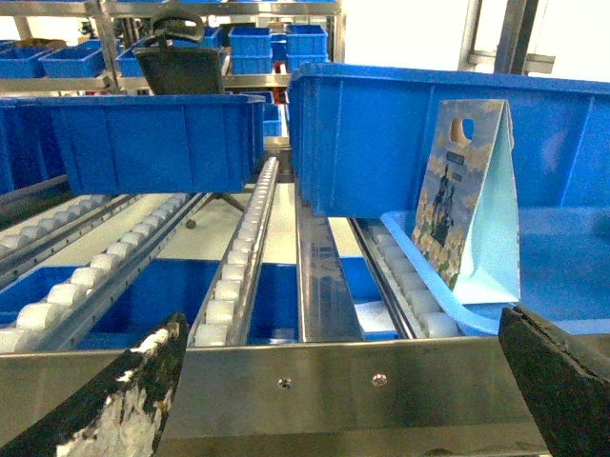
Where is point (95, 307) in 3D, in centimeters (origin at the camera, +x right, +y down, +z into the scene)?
(-20.6, 6.9, 35.8)

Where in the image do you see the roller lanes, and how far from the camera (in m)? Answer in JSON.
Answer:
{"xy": [239, 258], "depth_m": 0.409}

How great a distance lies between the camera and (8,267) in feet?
1.46

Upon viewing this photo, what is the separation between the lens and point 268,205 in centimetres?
63.9

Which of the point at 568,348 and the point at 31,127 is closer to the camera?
the point at 568,348

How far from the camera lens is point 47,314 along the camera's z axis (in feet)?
1.00

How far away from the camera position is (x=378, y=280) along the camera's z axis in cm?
38.0

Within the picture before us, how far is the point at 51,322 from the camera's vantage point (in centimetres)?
30.7

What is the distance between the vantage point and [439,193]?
34.6cm

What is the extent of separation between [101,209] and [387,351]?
61.2cm

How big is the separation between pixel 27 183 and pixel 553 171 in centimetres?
80.7

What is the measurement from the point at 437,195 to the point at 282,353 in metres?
0.21

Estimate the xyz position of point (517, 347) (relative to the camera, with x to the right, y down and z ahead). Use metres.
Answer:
(0.050, 0.028, 0.095)

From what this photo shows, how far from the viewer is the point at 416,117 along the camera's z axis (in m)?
0.43

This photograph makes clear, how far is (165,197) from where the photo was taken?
2.350 feet

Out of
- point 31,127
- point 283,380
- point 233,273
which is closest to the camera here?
point 283,380

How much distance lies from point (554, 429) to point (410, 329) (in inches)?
8.00

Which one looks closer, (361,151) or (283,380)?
(283,380)
